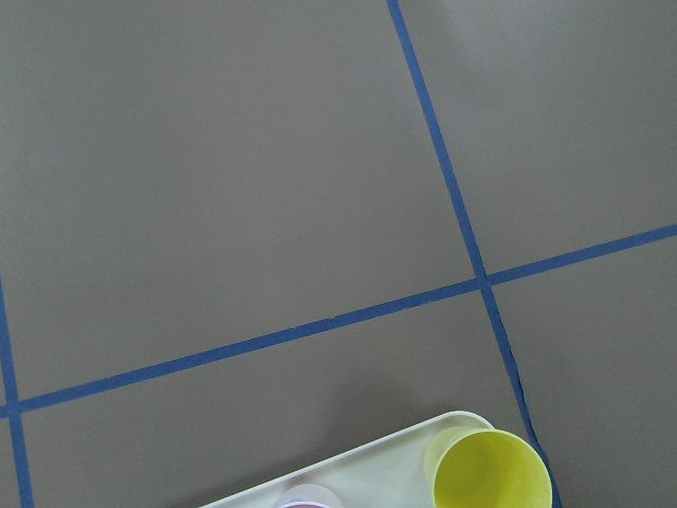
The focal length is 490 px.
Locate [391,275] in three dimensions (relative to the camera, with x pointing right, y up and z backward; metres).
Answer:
(0.045, -0.016, -0.420)

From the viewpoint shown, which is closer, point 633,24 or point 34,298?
point 34,298

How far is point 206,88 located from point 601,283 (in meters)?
0.390

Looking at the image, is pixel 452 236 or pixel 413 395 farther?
pixel 452 236

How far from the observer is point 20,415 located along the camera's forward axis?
0.394 metres

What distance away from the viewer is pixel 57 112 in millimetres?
444

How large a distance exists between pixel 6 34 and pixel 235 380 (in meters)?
0.388

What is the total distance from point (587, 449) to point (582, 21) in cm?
38.9

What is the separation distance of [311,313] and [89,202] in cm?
21.7

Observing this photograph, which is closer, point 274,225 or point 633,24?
point 274,225

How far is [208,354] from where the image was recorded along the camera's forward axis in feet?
1.332

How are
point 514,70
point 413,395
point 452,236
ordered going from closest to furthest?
point 413,395 < point 452,236 < point 514,70

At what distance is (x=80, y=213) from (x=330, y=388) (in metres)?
0.262

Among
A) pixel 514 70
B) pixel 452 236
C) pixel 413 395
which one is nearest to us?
pixel 413 395

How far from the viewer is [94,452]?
39.0 cm

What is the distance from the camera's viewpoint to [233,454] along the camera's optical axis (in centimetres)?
39.2

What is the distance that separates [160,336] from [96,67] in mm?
256

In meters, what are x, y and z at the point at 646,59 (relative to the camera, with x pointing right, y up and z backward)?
(0.291, 0.186, -0.462)

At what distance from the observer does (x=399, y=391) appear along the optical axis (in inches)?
15.85

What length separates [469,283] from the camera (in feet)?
1.379

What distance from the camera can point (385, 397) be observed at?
0.401m

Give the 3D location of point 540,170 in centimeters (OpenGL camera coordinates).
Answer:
(18.0, 7.7, -44.0)

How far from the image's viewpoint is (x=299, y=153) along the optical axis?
44.0cm
